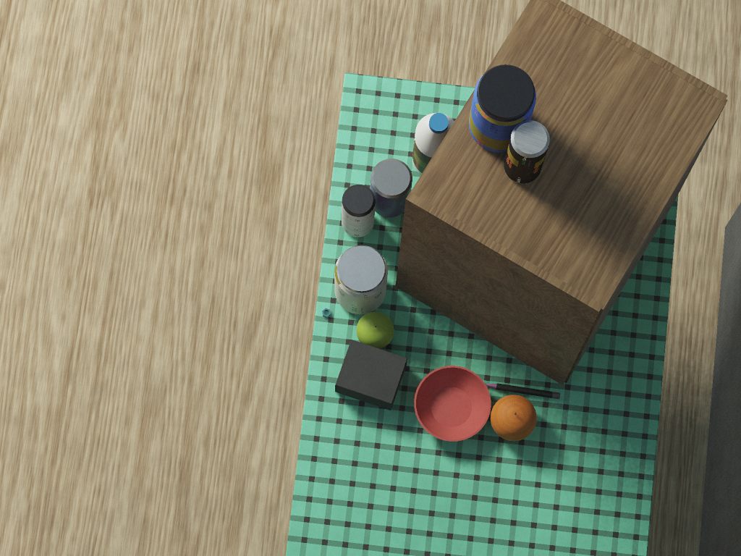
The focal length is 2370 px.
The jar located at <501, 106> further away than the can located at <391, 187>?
No
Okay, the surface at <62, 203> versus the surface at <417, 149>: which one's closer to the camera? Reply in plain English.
The surface at <417, 149>, it seems.
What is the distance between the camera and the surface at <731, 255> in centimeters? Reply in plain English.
The camera is 445 centimetres from the surface at <731, 255>.
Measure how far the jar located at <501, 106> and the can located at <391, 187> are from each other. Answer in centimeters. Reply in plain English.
~57 centimetres
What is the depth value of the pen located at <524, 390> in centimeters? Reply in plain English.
Looks like 378 centimetres.
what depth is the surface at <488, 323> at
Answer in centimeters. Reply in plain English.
370 centimetres, roughly.
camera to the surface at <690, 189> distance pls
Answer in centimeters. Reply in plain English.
Roughly 460 centimetres from the viewpoint.
